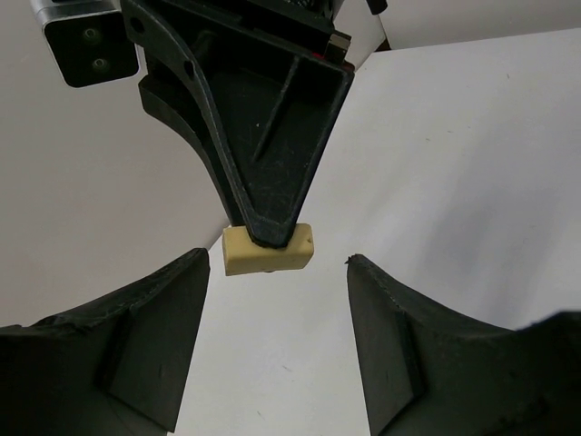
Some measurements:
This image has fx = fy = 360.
> Give me the range from the camera to the point at <388, 281>. Answer in m. Tell me briefly.
0.110 m from the camera.
> Give me the range from the camera to the point at <422, 399>. Answer in m. Tell me briefly.
0.067 m from the camera.
> Give me the range from the camera to the point at <312, 351>. Answer in m. Tell me briefly.
0.470 m from the camera.
> Give me the range from the camera to the point at <212, 167>. Answer in m. Tell me briefly.
0.163 m from the camera.
> Give me the range from the camera to the point at <428, 64>. Answer in m. Tell me briefly.
0.756 m from the camera.
> Give me the range from the camera to the point at <549, 253>. Answer in m. Tell me briefly.
0.401 m from the camera.
